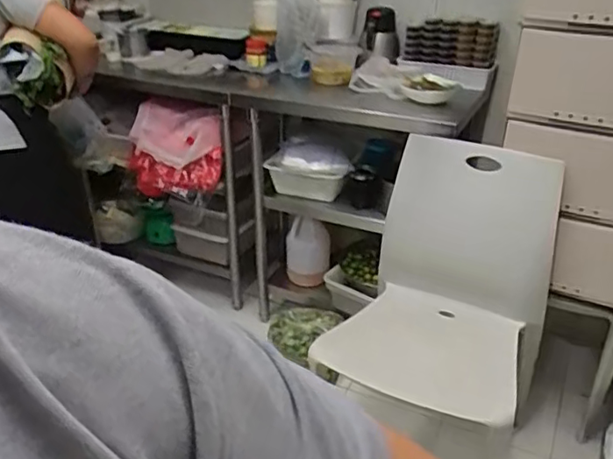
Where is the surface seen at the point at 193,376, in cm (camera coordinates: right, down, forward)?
(-3.9, 5.1, 20.5)

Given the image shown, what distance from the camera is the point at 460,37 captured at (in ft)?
5.07

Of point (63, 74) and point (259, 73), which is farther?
point (259, 73)

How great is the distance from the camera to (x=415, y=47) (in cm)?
168.5

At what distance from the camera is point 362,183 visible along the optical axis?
167.6 centimetres

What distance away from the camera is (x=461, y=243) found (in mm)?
1568

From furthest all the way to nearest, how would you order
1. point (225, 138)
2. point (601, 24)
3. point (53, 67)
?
point (225, 138), point (53, 67), point (601, 24)

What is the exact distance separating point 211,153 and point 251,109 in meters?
0.20

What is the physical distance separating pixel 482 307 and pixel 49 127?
1.12 metres

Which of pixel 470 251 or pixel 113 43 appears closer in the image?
pixel 470 251

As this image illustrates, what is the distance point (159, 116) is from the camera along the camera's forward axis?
1.85 metres

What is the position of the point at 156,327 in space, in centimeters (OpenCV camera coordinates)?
(-5.3, 3.5, 21.0)

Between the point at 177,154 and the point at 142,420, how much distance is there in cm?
164.4

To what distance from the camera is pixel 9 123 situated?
129.4 cm

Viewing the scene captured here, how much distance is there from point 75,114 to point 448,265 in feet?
3.62

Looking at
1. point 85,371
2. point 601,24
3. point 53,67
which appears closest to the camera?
point 85,371

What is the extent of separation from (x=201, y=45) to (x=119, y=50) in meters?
0.29

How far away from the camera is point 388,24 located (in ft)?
5.29

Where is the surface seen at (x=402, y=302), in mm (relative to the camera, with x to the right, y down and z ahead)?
(243, 185, 1492)

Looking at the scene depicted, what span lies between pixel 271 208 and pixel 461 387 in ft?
2.71

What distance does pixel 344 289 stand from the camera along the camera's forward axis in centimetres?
181.7

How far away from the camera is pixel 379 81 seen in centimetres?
159.0
